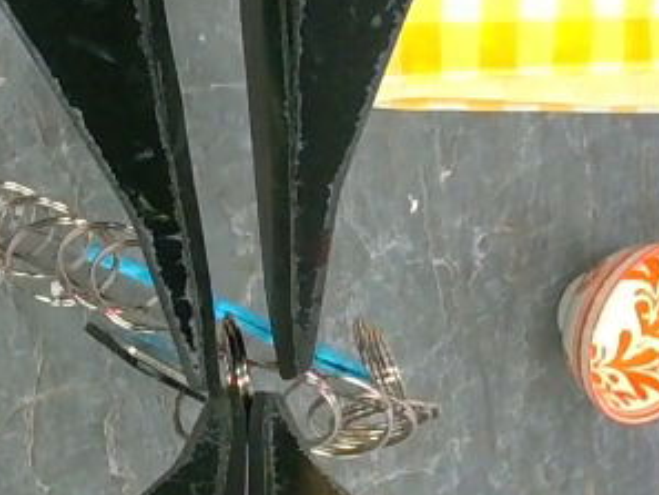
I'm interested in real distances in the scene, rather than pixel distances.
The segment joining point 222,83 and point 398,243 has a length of 14.0 centimeters.
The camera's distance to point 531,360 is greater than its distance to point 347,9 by 47.2 centimeters.
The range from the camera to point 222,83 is 41.9 centimeters.
